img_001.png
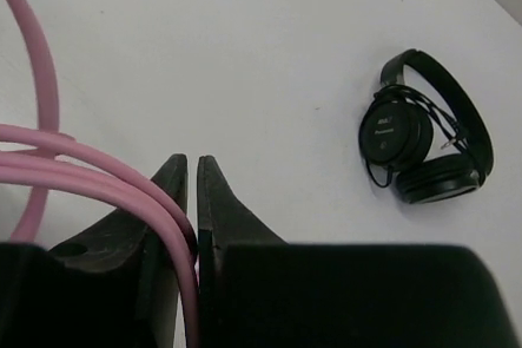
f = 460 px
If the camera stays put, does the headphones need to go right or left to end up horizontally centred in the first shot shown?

Left.

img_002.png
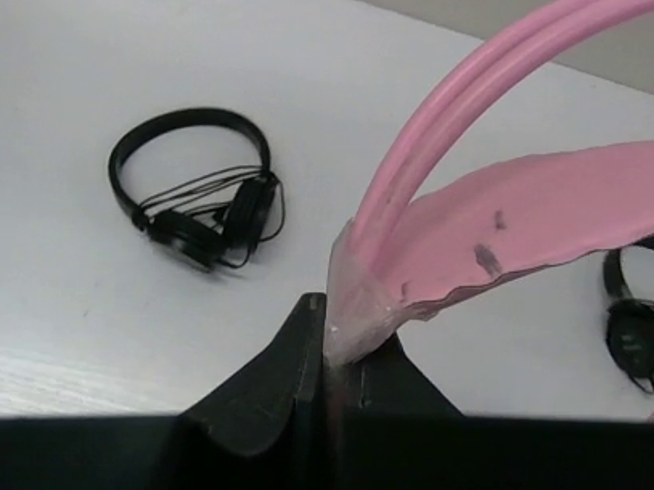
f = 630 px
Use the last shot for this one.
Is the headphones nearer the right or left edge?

Left.

